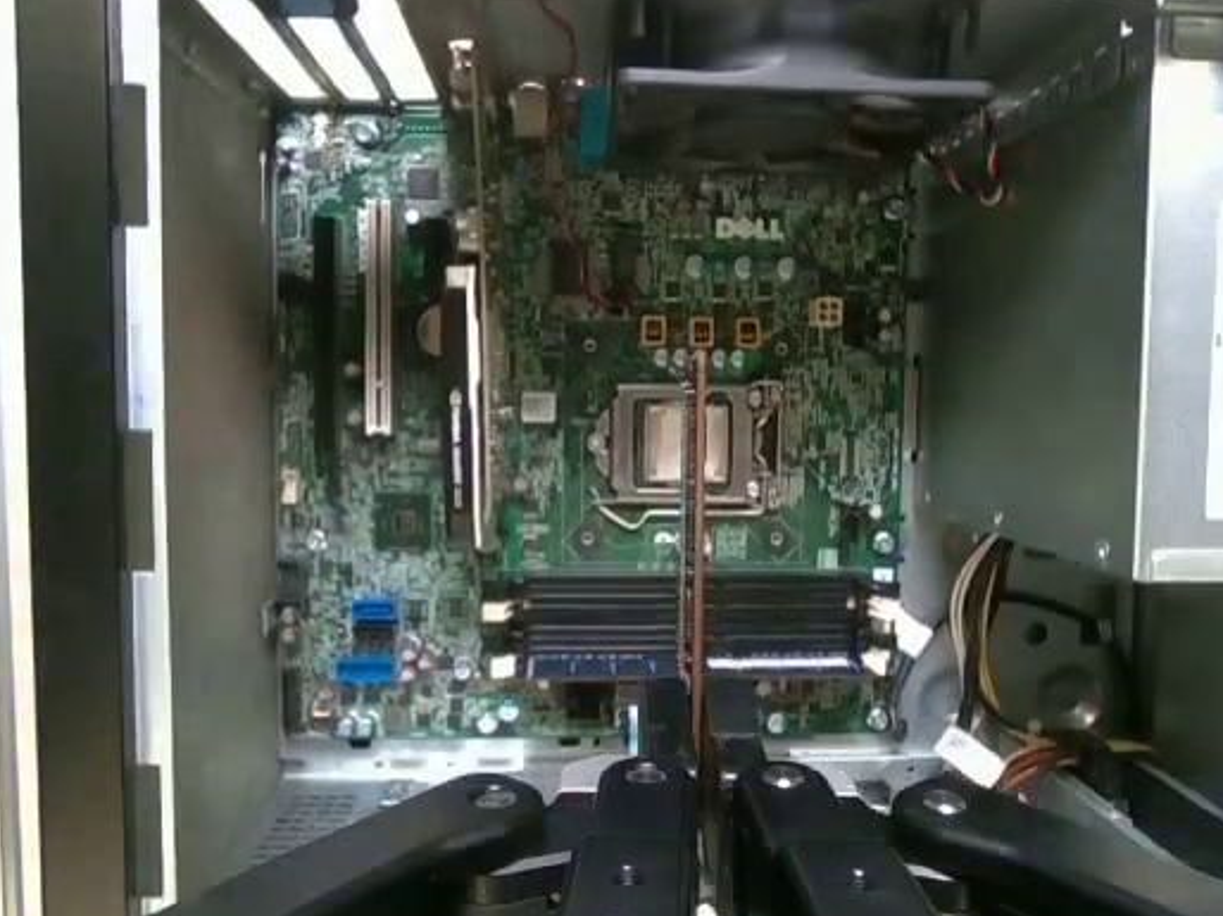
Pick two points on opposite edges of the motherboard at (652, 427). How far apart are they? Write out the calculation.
True span: about 24.4 cm
Edge pixels: (278, 425), (901, 429)
Span in pixels = sqrt((901 - 278)^2 + (429 - 425)^2) = 623 px
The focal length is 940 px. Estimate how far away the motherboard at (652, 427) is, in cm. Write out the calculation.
Distance = focal length * true span / span in pixels = 940 * 24.4 / 623 = 36.8 cm
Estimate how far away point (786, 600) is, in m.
0.372
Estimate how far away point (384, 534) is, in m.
0.366
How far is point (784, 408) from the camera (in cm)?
37.0
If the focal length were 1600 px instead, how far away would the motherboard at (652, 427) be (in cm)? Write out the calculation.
Distance = focal length * true span / span in pixels = 1600 * 24.4 / 623 = 62.7 cm
